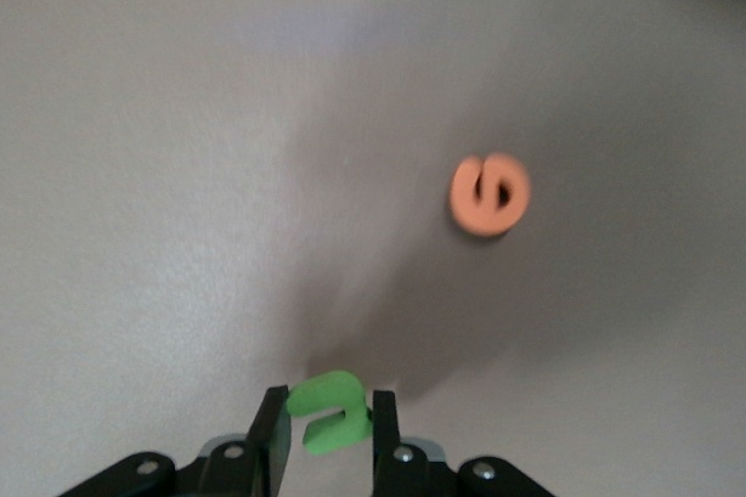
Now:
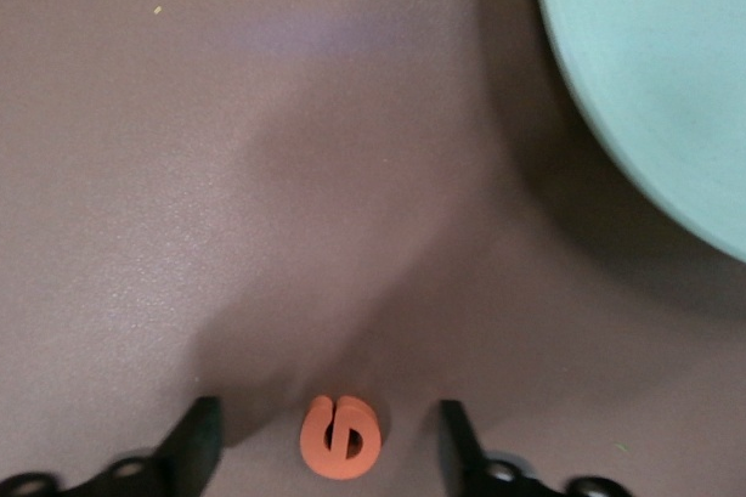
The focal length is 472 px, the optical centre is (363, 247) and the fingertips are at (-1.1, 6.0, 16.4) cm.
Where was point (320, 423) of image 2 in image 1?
[468, 181]
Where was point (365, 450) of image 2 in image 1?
[516, 195]
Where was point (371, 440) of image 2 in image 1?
[521, 186]
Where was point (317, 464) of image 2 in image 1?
[471, 218]
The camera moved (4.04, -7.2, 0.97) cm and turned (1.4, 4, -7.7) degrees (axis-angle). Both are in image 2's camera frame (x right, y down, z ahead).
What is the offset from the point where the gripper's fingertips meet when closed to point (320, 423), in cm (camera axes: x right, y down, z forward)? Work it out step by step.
Same point in image 1: (468, 181)
Lens distortion: small
Without the rotation = (468, 181) rotated by (-1.4, -4, 7.7) degrees = (441, 206)
Shift in y = 206 − 423 = -217 px
Pixels from centre = 206 − 247 = -41 px
Depth = (focal length × move down − pixels from centre × move ahead) ÷ shift = (472 × (-7.2) − (-41) × 0.97) ÷ (-217) = (-3398.4 − (-39.77)) ÷ (-217) = -3358.63 ÷ (-217) = 15.5 cm
Right of the camera = (x − centre x) × depth ÷ focal length = (320 − 363) × 15.5 ÷ 472 = -1.4 cm
Down from the camera = (y − centre y) × depth ÷ focal length = (423 − 247) × 15.5 ÷ 472 = 5.8 cm
From the fingertips = (right, down, depth) − fingertips = (-1.4, 5.8, 15.5) − (-1.1, 6.0, 16.4) = (-0.3, -0.2, -0.9) cm
Is that point where the fingertips would close? yes
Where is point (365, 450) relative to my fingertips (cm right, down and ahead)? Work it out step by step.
Same point in image 1: (516, 195)
Lens distortion: small
Without the rotation = (516, 195) rotated by (-1.4, -4, 7.7) degrees = (485, 226)
Shift in y = 226 − 450 = -224 px
Pixels from centre = 226 − 247 = -21 px
Depth = (focal length × move down − pixels from centre × move ahead) ÷ shift = (472 × (-7.2) − (-21) × 0.97) ÷ (-224) = (-3398.4 − (-20.37)) ÷ (-224) = -3378.03 ÷ (-224) = 15.1 cm
Right of the camera = (x − centre x) × depth ÷ focal length = (365 − 363) × 15.1 ÷ 472 = 0.1 cm
Down from the camera = (y − centre y) × depth ÷ focal length = (450 − 247) × 15.1 ÷ 472 = 6.5 cm
From the fingertips = (right, down, depth) − fingertips = (0.1, 6.5, 15.1) − (-1.1, 6.0, 16.4) = (1.2, 0.5, -1.3) cm
Is that point where the fingertips would close? yes
